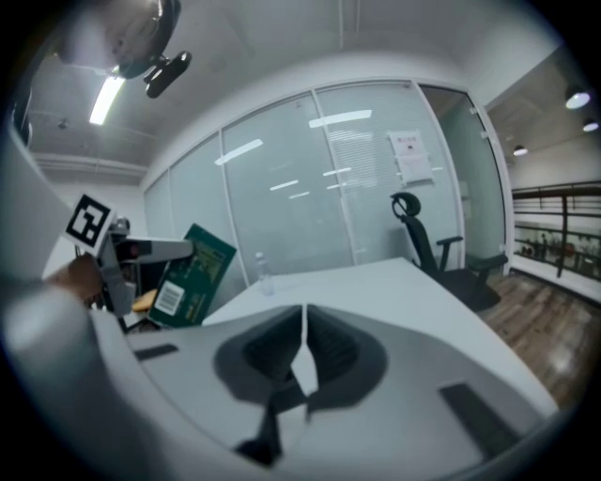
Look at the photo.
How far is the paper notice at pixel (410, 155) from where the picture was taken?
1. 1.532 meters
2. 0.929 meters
2.
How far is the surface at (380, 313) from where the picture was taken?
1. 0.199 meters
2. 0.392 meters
2.
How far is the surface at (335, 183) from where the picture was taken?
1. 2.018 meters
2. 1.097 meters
2.
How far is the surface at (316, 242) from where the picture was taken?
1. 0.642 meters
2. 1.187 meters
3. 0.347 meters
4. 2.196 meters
2.
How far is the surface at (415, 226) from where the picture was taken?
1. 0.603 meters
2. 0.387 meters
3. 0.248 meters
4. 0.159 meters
1.
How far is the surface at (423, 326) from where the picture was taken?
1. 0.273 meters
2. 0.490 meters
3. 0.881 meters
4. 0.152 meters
1.
